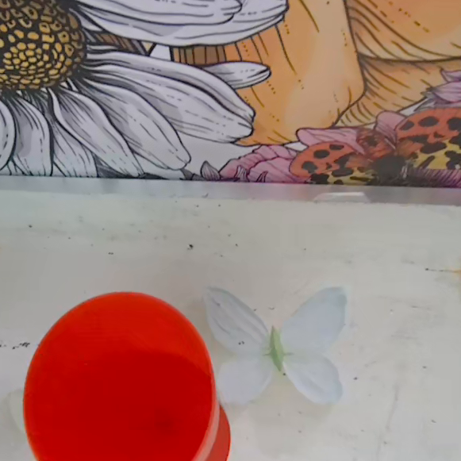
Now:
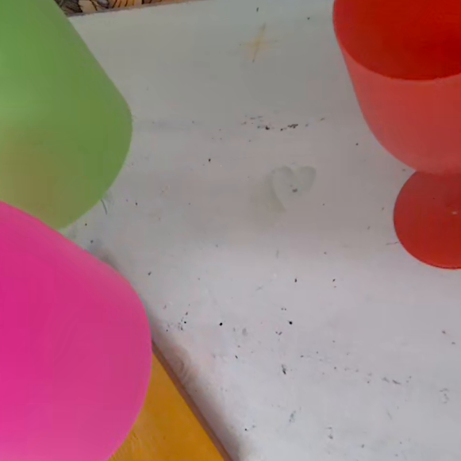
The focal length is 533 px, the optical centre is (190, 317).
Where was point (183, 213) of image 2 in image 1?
out of view
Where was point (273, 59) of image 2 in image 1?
out of view
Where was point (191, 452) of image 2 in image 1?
out of view
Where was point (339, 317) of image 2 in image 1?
out of view
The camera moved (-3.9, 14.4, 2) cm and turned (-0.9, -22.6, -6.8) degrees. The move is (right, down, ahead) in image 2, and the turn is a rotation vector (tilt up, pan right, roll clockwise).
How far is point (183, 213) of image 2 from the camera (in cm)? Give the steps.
In image 1: out of view, so can't triangulate
Depth ≈ 42.8 cm
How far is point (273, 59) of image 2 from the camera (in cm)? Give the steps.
In image 1: out of view, so can't triangulate
Depth ≈ 43.4 cm
